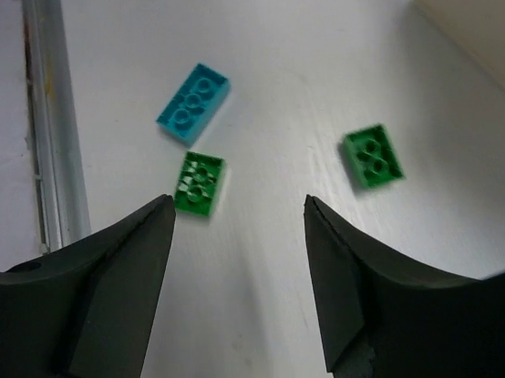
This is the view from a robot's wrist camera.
Input: Stitching this image onto the left end of a panorama, would the drawer at pixel (481, 4) sit nearer the stitch line than the far edge?
Output: yes
Input: In a left-right flipped copy of this image, is the gripper to the left or right of the green lego at pixel (367, 148)?
Output: right
Input: Which side of the small teal brick at pixel (201, 95), right or left, should a spoon go if it must sit between the small teal brick at pixel (201, 95) and the green lego at pixel (367, 148) in the picture?
Output: right
